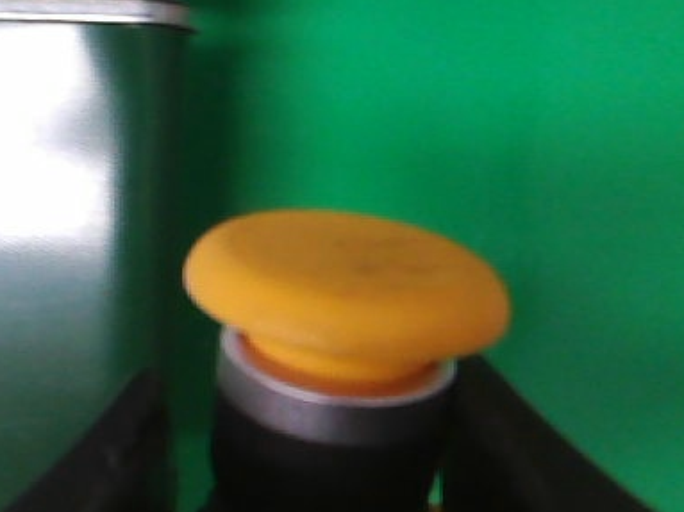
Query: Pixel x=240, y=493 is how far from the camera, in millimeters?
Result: roughly 99 millimeters
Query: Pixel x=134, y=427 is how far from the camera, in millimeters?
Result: roughly 96 millimeters
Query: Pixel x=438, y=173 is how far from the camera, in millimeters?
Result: roughly 271 millimeters
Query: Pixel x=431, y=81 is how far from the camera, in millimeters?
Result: roughly 269 millimeters
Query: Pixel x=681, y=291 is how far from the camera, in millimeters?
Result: roughly 280 millimeters
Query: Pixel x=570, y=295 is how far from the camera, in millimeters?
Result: roughly 277 millimeters
